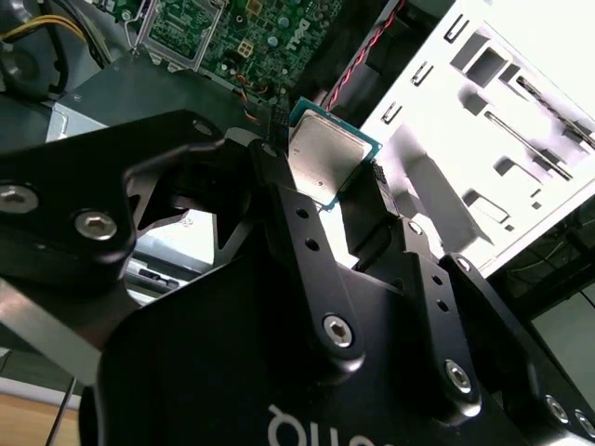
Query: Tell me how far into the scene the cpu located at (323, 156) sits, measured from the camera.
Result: About 151 millimeters.
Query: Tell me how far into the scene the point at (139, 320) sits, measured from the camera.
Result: About 62 millimeters.
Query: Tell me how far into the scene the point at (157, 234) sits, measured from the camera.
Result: About 241 millimeters.
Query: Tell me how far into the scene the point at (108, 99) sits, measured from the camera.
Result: About 215 millimeters.
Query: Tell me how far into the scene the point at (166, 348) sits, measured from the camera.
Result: About 59 millimeters.
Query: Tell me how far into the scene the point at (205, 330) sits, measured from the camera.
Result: About 64 millimeters.
